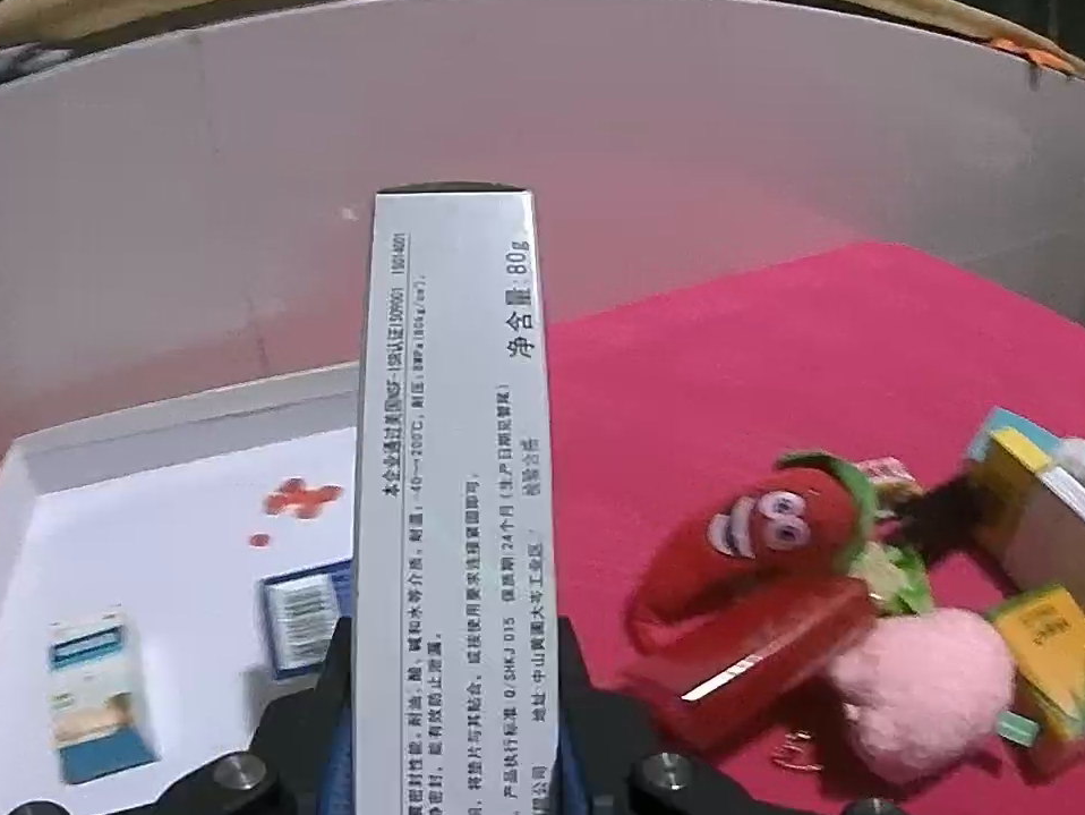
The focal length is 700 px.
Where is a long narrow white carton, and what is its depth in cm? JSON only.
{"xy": [455, 656], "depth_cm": 9.3}
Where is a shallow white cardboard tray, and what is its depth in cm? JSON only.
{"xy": [134, 508], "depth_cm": 37.0}
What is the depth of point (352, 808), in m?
0.09
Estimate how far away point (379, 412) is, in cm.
10.5
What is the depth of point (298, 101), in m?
0.37
